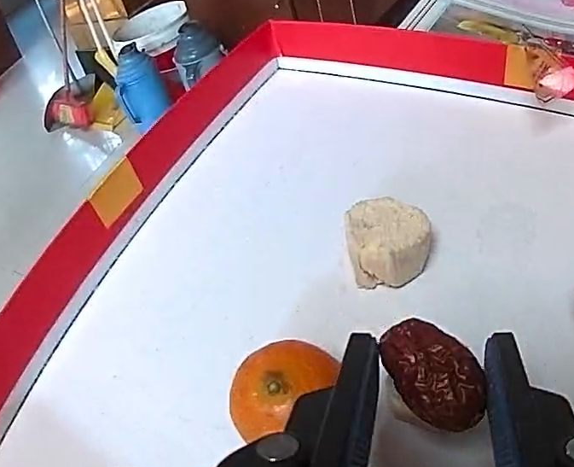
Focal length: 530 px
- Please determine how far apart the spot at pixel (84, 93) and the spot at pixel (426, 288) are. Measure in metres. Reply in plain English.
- The distance separating the spot at pixel (84, 93) and the spot at pixel (426, 288) is roughly 2.160 metres.
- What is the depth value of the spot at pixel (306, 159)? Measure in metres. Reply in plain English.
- The distance between the lens and the spot at pixel (306, 159) is 0.220 metres.
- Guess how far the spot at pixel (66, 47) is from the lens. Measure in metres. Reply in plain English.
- The distance between the camera and the spot at pixel (66, 47) comes out to 2.083 metres.
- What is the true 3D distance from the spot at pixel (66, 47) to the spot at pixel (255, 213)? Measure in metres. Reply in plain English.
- The spot at pixel (66, 47) and the spot at pixel (255, 213) sit about 2.268 metres from each other.
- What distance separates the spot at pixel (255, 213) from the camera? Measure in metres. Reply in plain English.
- The distance from the camera to the spot at pixel (255, 213) is 0.204 metres.
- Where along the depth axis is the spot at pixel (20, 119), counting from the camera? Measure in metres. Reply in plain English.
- Relative to the camera, the spot at pixel (20, 119) sits at a depth of 2.348 metres.
